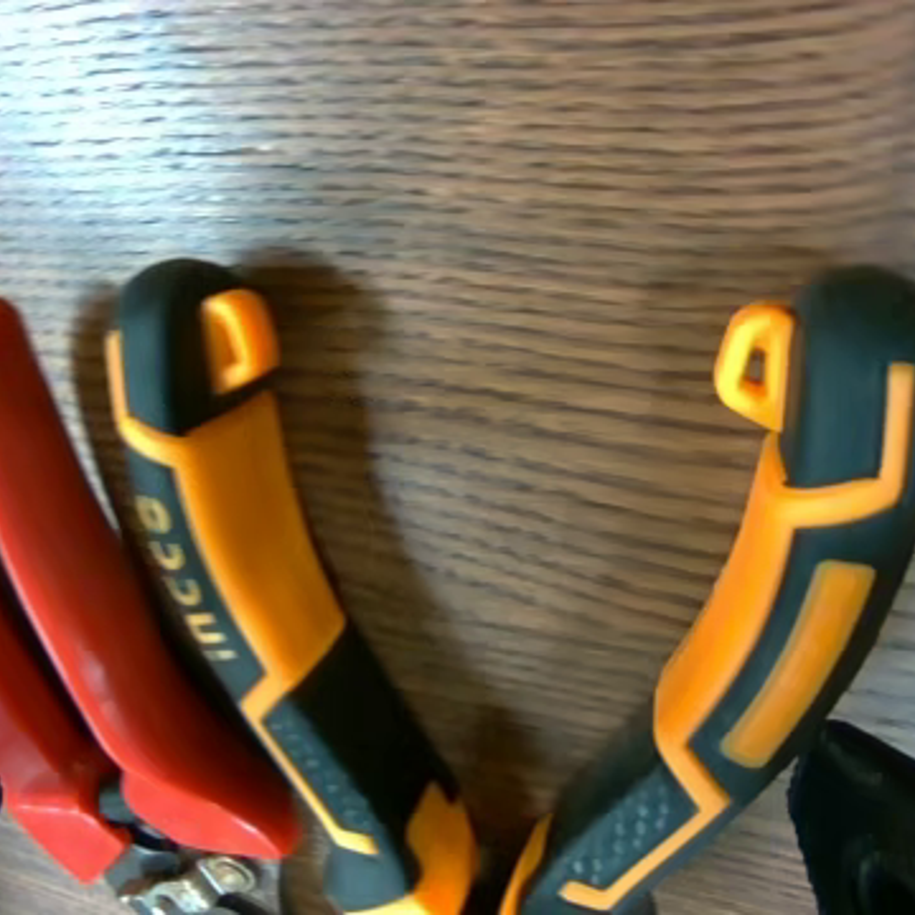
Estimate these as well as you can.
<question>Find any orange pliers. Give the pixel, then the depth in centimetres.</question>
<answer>(x=278, y=634), 10 centimeters</answer>
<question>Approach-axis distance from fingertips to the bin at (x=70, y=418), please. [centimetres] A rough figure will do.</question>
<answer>I don't see any bin in this image.</answer>
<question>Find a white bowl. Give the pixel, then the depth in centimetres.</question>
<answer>I can't find the white bowl in this picture.</answer>
